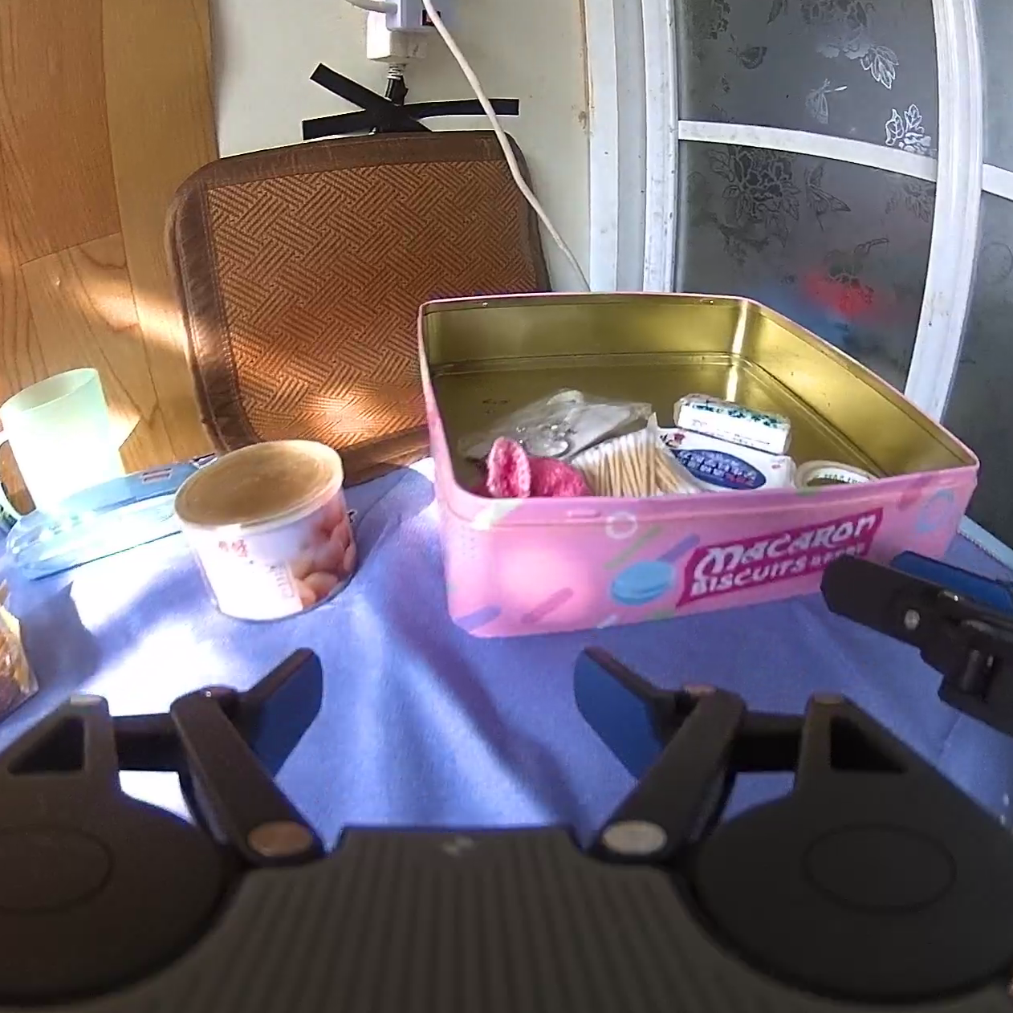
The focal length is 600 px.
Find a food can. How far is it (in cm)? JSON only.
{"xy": [266, 529], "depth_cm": 25.1}
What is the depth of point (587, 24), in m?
0.492
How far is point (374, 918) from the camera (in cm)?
4.7
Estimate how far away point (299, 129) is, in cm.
42.4
